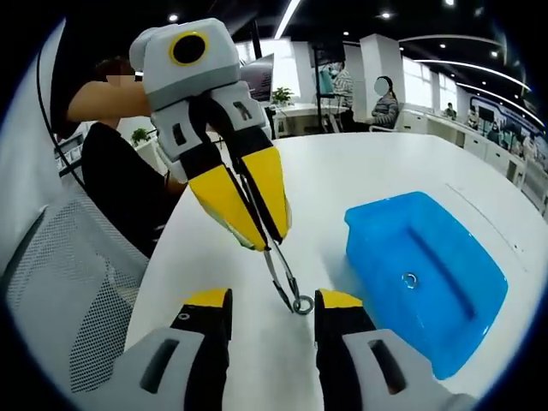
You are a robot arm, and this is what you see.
| camera range to the washer at pixel x=303, y=304 | 14.2 cm |
| camera range to the surface at x=129, y=134 | 262.5 cm |
| camera range to the surface at x=414, y=288 | 12.4 cm |
